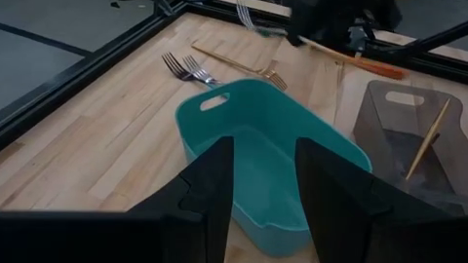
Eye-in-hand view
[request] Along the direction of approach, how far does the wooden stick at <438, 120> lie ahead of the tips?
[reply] Looks like 294 millimeters.
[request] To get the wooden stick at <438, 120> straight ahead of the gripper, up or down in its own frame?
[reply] Move the gripper down.
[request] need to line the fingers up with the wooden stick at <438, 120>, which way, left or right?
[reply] right
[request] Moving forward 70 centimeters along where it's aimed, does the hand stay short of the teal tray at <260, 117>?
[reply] no
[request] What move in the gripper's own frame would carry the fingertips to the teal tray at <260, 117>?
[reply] It's 19 millimeters to the right, 129 millimeters down and 333 millimeters forward.
